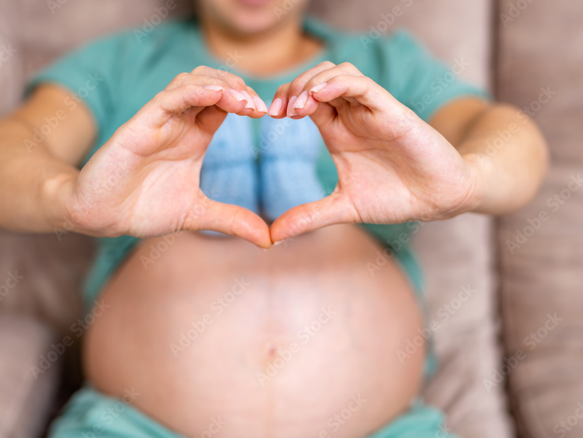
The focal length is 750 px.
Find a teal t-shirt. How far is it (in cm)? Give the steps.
Position in the image: (184, 49)
Edges: (27, 90), (487, 97)
Size in the image = √((487 - 27)² + (97 - 90)²) = 460 px
Physical size ≈ 46.0 cm
Depth = focal length · physical size / size in the image = 750 · 46.0 / 460 = 75.0 cm
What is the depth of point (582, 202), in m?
0.756
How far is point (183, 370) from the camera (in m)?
0.620
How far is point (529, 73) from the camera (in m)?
0.798
